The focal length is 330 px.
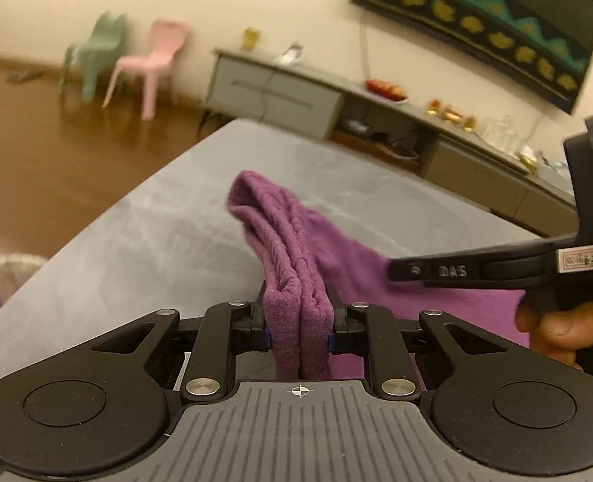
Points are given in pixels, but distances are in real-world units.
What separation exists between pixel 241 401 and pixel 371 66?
1.880 metres

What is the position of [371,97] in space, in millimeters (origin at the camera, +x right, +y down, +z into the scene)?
(352, -669, 1426)

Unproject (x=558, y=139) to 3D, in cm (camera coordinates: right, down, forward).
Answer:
(166.4, -61.2, 155.0)

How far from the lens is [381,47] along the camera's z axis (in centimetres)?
153.7

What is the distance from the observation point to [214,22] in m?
1.609

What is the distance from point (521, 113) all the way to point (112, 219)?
6.894ft

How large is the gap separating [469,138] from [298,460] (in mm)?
1748

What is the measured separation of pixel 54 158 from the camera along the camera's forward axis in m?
1.108

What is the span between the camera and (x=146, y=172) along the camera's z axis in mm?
1239

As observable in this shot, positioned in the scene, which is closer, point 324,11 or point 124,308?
point 124,308

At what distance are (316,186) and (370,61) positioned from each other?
1523mm

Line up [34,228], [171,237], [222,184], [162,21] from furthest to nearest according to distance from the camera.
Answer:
[162,21], [34,228], [222,184], [171,237]

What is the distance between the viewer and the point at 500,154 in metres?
1.436

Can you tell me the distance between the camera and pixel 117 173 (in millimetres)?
1178

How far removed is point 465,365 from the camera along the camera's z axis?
0.065 meters

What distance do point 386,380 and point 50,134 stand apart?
178.1 cm

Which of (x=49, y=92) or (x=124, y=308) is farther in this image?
(x=49, y=92)

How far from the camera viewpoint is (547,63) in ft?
4.111

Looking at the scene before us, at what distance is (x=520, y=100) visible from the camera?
149.7cm

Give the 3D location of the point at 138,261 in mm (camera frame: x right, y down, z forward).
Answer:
(-125, 18, 242)

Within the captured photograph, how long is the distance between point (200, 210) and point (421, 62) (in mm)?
1723

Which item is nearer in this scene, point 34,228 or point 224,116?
point 34,228

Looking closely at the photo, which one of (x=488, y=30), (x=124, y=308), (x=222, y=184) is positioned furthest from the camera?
(x=488, y=30)
